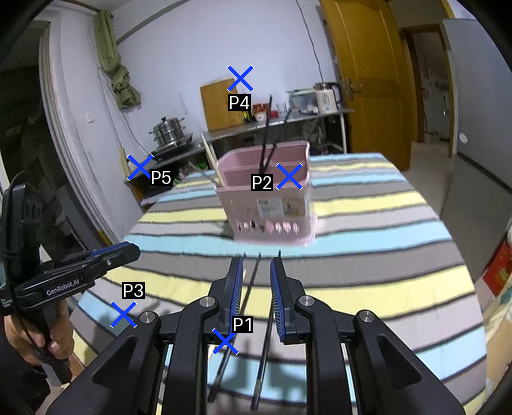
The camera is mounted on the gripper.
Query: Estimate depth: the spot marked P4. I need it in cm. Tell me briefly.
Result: Depth: 140.5 centimeters.
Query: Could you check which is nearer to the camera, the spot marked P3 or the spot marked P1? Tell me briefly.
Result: The spot marked P1 is nearer the lens.
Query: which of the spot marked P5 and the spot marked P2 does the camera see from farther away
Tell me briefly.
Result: The spot marked P5 is further away.
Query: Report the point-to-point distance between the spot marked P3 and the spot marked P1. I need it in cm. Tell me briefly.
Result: I get 31.7 centimeters.
